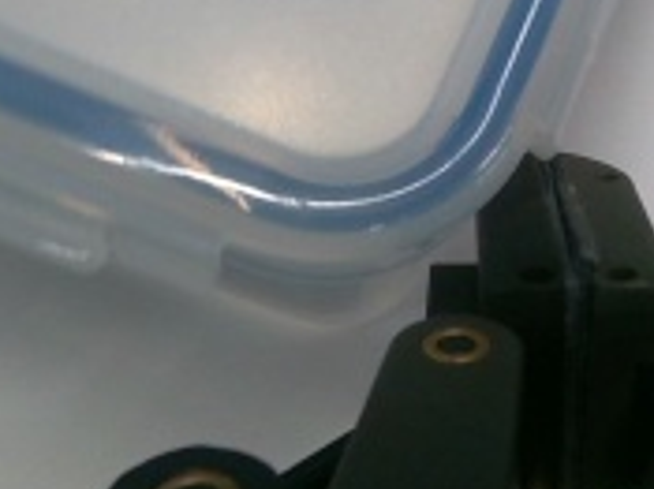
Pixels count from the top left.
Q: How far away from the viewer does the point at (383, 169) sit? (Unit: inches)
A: The camera is 5.6 in from the point at (383, 169).
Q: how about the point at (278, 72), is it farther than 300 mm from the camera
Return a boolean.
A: False
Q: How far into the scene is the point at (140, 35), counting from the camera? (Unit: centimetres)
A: I'd say 16.0 cm.
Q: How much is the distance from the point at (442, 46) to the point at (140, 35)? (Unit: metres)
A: Roughly 0.056 m.
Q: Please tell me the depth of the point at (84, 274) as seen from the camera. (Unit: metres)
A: Somewhere near 0.142 m.
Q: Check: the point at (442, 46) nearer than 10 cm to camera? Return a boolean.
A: False
